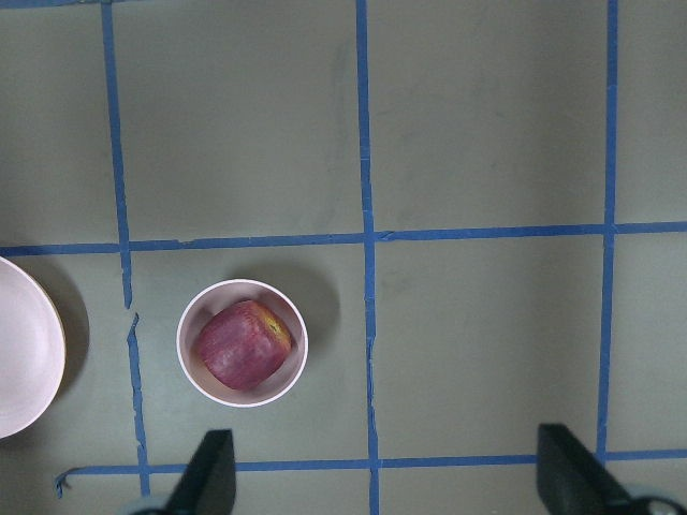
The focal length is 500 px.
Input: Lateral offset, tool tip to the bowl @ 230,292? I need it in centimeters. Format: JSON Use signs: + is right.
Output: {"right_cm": -12.8}
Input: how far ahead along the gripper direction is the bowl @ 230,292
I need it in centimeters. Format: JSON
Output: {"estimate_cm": 32.5}
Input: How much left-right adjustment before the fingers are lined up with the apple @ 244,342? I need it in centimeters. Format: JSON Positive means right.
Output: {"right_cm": -10.8}
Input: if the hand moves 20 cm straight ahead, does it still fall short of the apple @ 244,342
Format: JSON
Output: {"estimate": true}
